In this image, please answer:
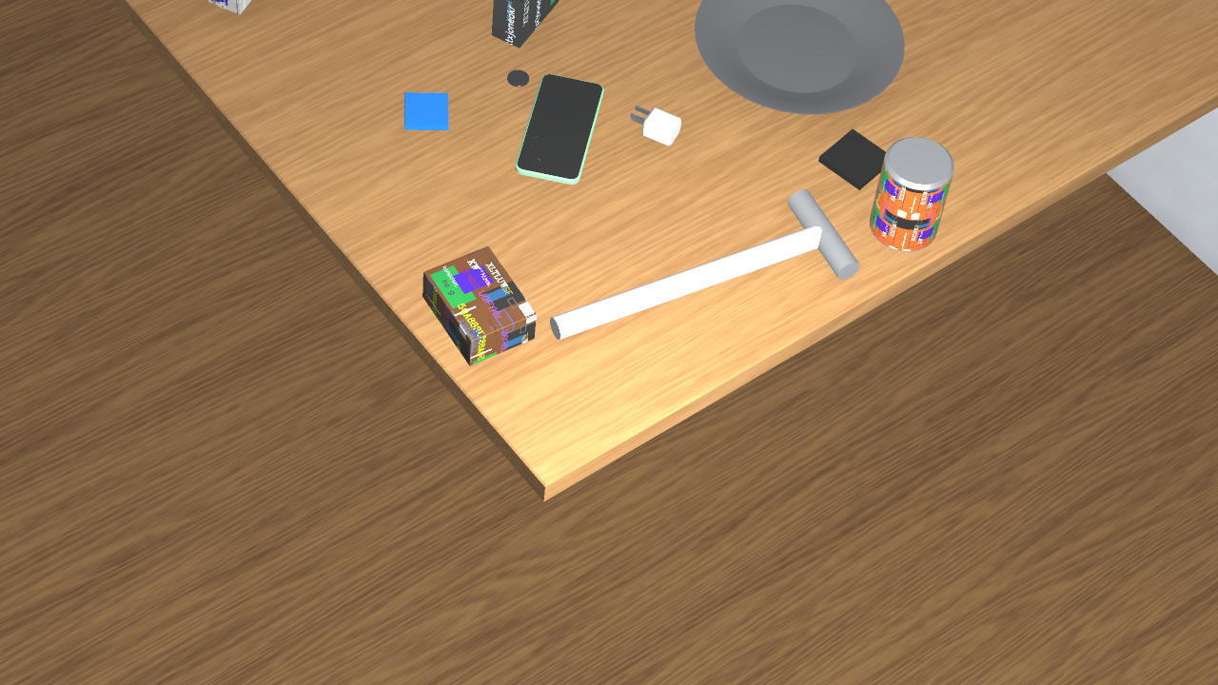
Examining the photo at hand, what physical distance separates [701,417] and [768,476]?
136 millimetres

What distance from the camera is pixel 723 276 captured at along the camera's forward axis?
2.731 m

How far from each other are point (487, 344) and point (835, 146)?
1.596ft

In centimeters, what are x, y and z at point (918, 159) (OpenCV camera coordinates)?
(32.5, -19.2, 272.8)

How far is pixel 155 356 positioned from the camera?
376.3 centimetres

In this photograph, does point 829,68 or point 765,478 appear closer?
point 829,68

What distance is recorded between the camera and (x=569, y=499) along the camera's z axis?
366.7 centimetres

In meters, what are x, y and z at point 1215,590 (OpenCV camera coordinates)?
(0.854, 0.349, 3.657)

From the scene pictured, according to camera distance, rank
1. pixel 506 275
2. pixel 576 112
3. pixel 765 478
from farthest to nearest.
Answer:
pixel 765 478
pixel 576 112
pixel 506 275

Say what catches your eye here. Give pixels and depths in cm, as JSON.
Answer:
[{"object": "phone", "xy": [559, 128], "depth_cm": 285.2}, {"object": "plate", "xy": [801, 50], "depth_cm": 295.7}]

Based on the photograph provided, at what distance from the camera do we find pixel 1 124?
13.145ft

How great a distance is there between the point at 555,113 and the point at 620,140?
78 mm

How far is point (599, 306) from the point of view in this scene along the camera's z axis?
2684 millimetres

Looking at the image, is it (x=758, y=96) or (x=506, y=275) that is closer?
(x=506, y=275)

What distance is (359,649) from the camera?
349.5 centimetres

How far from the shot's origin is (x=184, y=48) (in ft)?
9.489

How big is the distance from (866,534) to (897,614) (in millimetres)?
135

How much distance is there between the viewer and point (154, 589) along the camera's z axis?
3.527 meters
